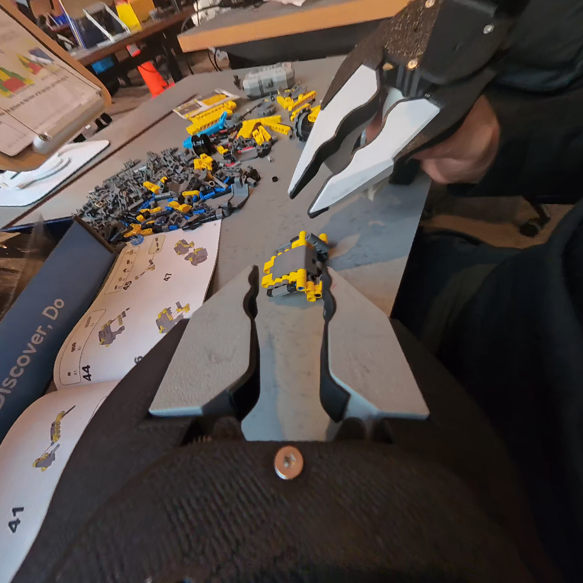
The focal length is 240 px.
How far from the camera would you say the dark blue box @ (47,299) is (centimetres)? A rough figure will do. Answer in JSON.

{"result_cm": 21}

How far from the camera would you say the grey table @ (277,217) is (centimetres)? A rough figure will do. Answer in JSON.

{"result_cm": 28}

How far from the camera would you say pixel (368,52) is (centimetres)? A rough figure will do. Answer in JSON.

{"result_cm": 17}

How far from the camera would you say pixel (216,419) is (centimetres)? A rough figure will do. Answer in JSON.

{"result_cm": 6}

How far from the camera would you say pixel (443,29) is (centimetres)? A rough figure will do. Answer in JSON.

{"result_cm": 16}

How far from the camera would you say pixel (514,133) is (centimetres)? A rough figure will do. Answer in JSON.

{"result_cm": 22}

